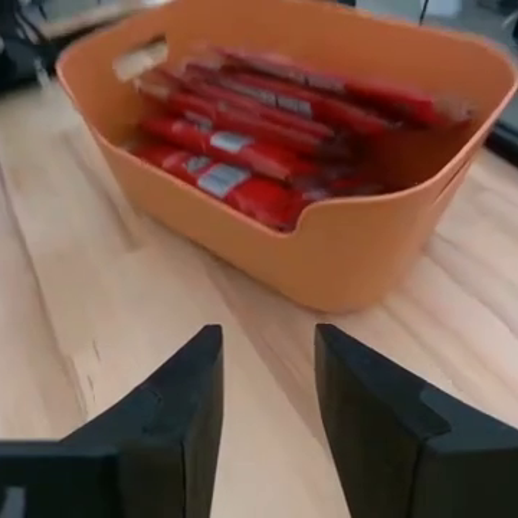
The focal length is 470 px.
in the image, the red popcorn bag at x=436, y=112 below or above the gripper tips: above
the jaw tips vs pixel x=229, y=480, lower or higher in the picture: higher
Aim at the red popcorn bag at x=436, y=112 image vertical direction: up
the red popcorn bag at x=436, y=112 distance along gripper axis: 16.2 cm
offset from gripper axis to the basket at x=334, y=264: right by 4.5 cm, down by 3.4 cm
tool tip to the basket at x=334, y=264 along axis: 13.9 cm
